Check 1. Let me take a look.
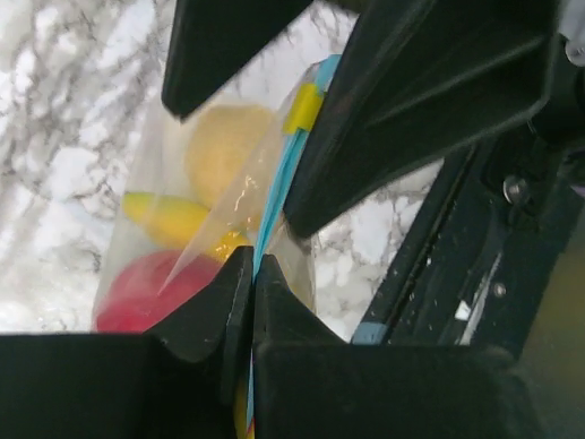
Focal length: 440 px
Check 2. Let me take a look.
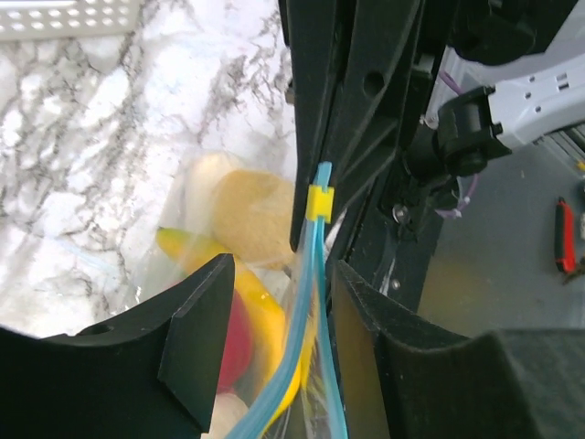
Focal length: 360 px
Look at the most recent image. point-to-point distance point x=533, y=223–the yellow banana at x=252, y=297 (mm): 615
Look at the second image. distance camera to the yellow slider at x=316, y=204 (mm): 153
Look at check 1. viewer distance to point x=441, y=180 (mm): 420
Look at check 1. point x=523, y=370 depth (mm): 416
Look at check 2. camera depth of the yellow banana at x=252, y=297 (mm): 248
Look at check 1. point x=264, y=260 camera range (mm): 130
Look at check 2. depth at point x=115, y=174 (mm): 341
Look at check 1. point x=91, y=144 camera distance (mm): 329
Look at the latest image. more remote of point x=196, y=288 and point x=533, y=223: point x=533, y=223
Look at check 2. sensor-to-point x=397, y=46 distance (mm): 128
